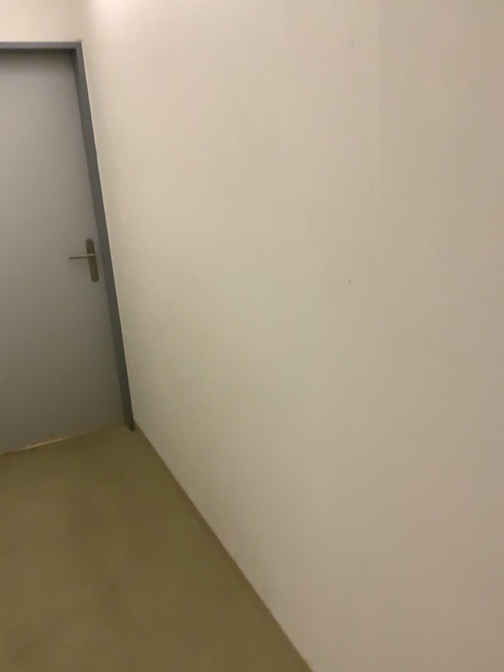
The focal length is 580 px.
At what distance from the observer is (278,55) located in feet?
4.03

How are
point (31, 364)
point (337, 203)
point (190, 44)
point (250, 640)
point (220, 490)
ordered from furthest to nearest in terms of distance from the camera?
point (31, 364)
point (220, 490)
point (250, 640)
point (190, 44)
point (337, 203)

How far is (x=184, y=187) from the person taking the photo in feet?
6.15

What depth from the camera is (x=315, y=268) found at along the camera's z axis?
1239mm

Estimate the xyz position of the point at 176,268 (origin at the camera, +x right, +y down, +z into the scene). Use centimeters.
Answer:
(-27, -24, 210)

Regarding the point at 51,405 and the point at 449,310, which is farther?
the point at 51,405

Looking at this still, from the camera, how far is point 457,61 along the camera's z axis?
802mm

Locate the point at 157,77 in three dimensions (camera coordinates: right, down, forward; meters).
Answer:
(-0.31, -0.85, 1.92)

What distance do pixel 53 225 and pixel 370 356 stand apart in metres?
2.35

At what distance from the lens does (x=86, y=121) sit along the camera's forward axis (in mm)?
2913

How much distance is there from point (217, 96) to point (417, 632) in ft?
4.37

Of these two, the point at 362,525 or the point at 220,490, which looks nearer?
the point at 362,525

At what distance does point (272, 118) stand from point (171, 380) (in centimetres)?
137

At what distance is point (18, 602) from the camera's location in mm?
2076

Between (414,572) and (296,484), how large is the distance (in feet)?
1.48

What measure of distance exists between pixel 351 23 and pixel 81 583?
201 cm

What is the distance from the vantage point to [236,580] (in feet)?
6.82

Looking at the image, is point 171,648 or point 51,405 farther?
point 51,405

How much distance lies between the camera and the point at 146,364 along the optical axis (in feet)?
9.29

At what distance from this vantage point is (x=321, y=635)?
5.09ft

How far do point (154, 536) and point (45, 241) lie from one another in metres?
1.60

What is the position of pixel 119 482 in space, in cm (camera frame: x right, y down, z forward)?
(-64, 70, 280)

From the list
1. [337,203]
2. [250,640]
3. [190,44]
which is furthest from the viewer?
[250,640]
